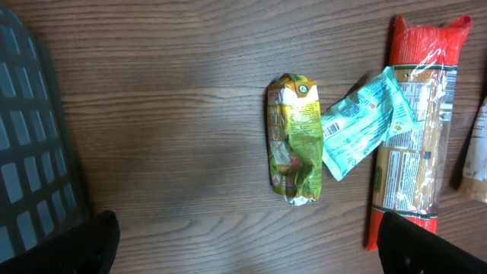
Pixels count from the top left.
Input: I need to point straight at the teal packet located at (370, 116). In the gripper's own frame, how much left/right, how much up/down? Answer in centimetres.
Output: Right: 15.1 cm, down: 3.5 cm.
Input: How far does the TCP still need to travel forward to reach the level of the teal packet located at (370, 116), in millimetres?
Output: 205 mm.
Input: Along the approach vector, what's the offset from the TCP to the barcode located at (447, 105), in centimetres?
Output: 20.8 cm.
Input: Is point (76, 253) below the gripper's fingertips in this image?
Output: Yes.
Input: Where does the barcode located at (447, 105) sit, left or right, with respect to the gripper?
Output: Right.
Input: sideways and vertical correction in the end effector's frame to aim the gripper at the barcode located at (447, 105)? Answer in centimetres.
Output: Right: 24.0 cm, down: 2.1 cm.
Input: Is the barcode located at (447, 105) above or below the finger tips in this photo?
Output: Above.
